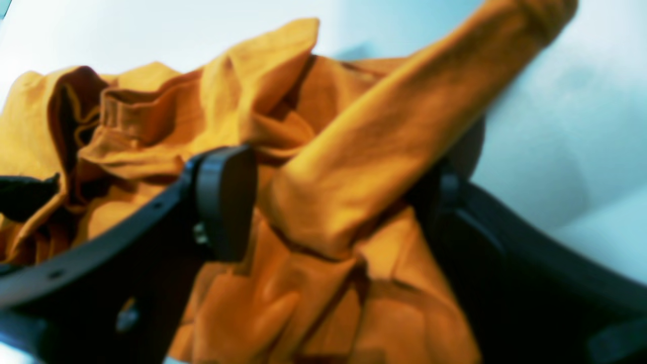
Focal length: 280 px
**How far is the spot at (606, 224) from me, looking through this camera, in metres?**
0.091 m.

**Distance of the spot at (574, 112) from the lens, in metres?**
0.097 m.

**how far away is the spot at (629, 149) from the camera in this shot
I need it in metres.**
0.089 m.

**How far is the spot at (591, 172) to the spot at (613, 43), in metres?**
0.046 m.

**Can you tell how far the spot at (613, 43) is from the camera, in metres?**
0.094 m.

**How far does the camera sit from the spot at (551, 56), in metres?**
0.102 m.

**Find the depth of the spot at (547, 108). I need it in metres.**
0.101 m.

